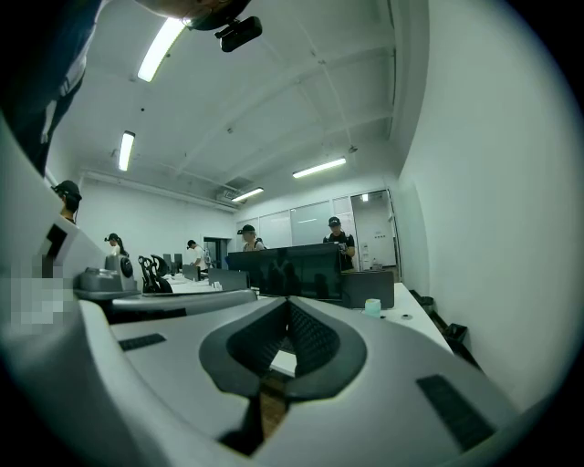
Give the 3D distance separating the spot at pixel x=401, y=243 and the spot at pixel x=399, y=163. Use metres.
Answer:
1.75 m
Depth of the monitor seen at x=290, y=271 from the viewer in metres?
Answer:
0.92 m
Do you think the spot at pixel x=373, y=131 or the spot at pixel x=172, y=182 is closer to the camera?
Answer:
The spot at pixel x=373, y=131
